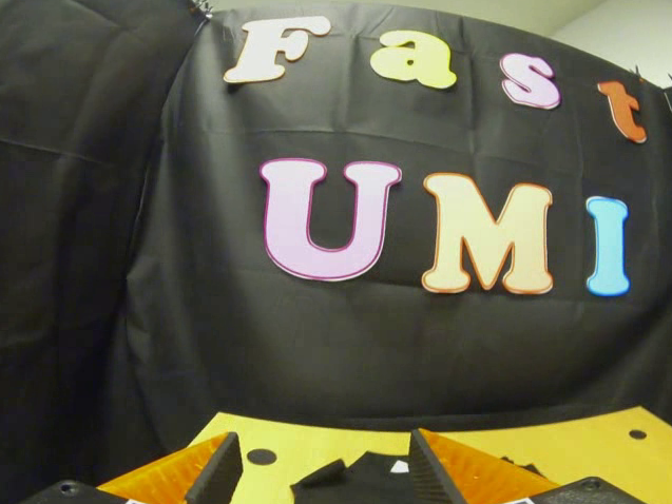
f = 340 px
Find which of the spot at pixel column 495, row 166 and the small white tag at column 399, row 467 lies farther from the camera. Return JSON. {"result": "spot at pixel column 495, row 166"}
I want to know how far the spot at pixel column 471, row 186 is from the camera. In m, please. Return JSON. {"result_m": 0.696}
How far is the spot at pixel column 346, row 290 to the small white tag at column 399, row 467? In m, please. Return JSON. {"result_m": 0.411}
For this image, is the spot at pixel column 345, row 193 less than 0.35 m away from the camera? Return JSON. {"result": false}
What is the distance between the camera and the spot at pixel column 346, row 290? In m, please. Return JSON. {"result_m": 0.695}
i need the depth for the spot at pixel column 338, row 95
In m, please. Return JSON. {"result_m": 0.760}
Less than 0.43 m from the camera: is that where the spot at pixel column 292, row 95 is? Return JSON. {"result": false}
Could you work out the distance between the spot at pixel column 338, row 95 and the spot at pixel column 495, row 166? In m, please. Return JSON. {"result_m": 0.430}
